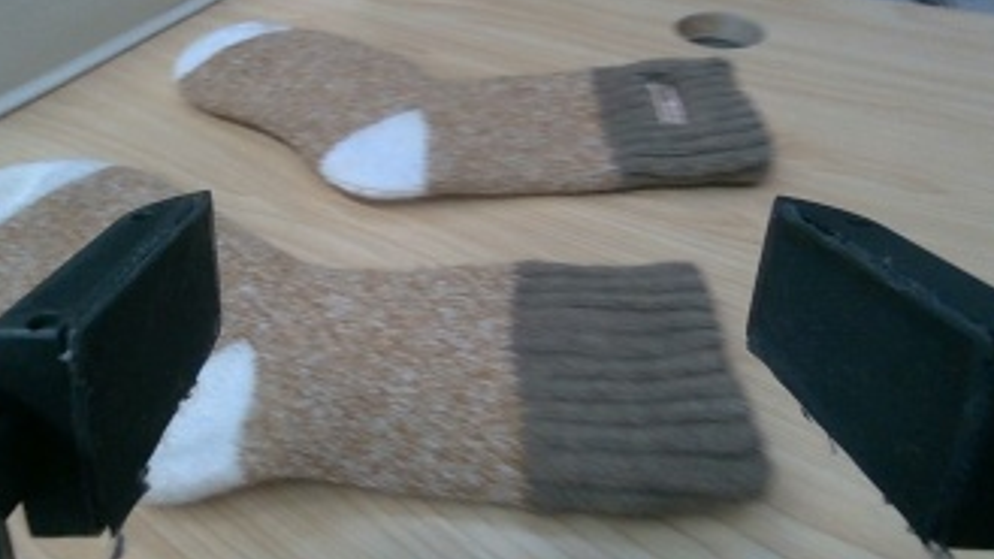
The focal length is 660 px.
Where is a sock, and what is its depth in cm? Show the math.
Position in the image: (403, 134)
Endpoints: (189, 101), (770, 148)
Size in pixels = sqrt((770 - 189)**2 + (148 - 101)**2) = 583 px
Actual size ~ 28.9 cm
Distance from the camera = focal length * actual size / size in pixels = 660 * 28.9 / 583 = 32.7 cm
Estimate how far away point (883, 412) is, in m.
0.071
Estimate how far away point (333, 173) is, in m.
0.292
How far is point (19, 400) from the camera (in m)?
0.061
